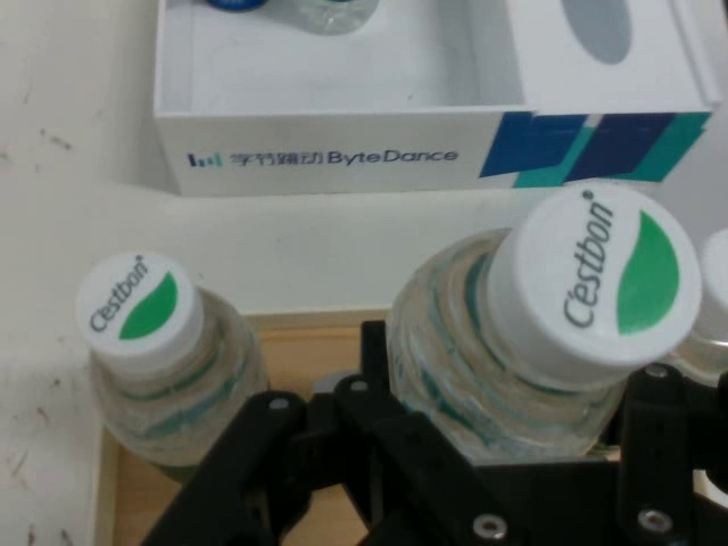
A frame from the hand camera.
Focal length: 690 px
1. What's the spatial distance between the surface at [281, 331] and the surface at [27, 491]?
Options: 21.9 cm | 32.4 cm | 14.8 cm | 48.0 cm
14.8 cm
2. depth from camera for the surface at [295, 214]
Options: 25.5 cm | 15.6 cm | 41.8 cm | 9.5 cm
41.8 cm
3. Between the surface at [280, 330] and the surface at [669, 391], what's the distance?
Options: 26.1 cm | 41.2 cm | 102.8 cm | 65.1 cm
26.1 cm
